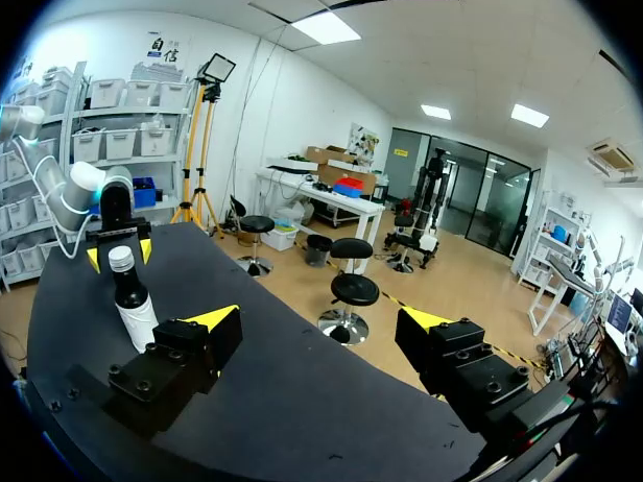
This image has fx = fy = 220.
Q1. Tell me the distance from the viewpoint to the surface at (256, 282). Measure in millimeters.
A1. 566 mm

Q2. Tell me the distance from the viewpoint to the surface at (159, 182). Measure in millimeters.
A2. 1777 mm

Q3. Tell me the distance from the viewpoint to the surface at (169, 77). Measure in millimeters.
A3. 1212 mm

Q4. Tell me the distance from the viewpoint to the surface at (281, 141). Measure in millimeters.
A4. 2844 mm

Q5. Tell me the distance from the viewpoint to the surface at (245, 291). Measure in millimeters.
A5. 517 mm

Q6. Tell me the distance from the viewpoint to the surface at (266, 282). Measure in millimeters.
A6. 1895 mm

